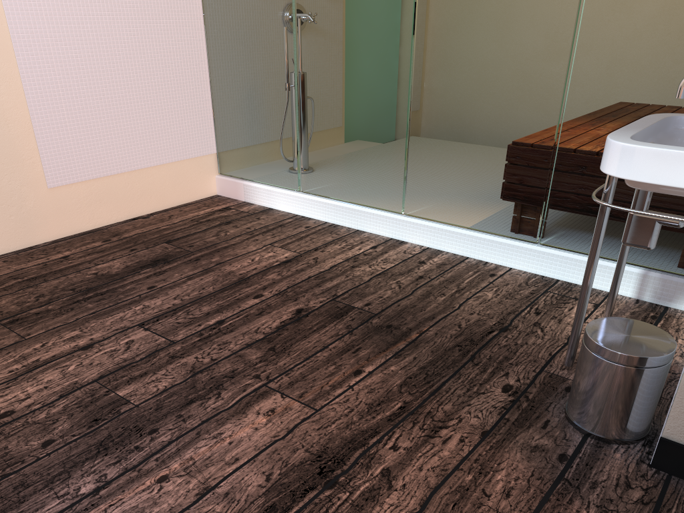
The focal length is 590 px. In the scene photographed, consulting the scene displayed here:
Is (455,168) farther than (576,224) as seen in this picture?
Yes

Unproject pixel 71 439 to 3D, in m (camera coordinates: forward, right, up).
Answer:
(1.58, -0.72, -0.43)

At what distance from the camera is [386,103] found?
9.12ft

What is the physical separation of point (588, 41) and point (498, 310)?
1041 mm

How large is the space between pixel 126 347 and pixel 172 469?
659mm

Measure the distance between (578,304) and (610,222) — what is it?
30.2 inches

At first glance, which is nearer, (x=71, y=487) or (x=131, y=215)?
(x=71, y=487)

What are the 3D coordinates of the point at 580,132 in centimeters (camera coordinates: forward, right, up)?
(229, 92, 57)

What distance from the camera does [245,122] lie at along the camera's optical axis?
3.39m

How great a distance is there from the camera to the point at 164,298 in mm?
2354

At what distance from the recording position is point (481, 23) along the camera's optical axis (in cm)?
239

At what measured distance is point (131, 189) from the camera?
3236 millimetres

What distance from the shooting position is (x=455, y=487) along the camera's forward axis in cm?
144

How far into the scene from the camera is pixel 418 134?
8.96 ft

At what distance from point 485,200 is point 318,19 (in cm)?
119

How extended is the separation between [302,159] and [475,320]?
4.86ft

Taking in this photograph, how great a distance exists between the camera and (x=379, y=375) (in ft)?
6.12

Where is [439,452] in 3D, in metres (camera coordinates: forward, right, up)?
(1.55, 0.26, -0.45)

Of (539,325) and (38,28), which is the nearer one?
(539,325)

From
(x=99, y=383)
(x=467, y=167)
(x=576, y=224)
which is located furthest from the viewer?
(x=467, y=167)

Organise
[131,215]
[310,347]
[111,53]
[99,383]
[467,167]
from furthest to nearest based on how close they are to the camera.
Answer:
1. [131,215]
2. [111,53]
3. [467,167]
4. [310,347]
5. [99,383]

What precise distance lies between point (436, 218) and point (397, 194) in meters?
0.24

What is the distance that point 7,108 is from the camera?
8.61 ft
